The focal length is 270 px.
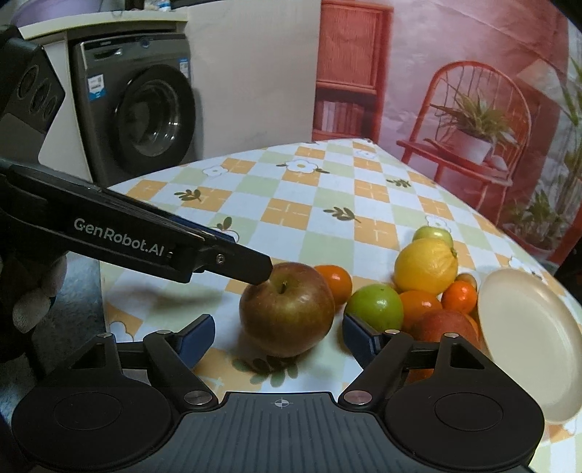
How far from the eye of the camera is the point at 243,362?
19.7 centimetres

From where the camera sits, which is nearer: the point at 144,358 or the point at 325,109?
the point at 144,358

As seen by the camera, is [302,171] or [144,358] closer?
[144,358]

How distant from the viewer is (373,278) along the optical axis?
0.887 ft

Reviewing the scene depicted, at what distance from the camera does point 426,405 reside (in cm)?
4.9

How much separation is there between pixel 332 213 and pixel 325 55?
25.38 inches

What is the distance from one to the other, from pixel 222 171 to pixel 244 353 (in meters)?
0.327

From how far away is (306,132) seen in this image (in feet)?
3.940

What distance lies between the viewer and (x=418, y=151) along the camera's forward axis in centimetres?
77.1

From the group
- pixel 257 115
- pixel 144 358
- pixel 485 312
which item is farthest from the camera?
pixel 257 115

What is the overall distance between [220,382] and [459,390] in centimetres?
17.0

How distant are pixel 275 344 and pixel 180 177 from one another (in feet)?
1.174

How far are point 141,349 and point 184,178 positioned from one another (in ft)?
1.280

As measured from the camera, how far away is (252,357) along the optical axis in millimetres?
200

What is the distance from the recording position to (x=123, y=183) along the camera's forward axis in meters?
0.414

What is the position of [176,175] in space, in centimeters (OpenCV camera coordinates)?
(-17.6, -13.6, 43.1)

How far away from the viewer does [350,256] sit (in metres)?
0.295

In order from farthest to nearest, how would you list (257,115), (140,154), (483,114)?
(257,115) → (140,154) → (483,114)

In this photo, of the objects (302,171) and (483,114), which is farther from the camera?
(483,114)

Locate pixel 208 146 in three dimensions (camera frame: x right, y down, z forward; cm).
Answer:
(-38.5, -59.3, 137.2)

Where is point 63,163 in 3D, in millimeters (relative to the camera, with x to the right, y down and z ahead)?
(-789, -332, 718)

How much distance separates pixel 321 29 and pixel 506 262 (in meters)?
0.796

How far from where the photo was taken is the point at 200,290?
24.9 cm
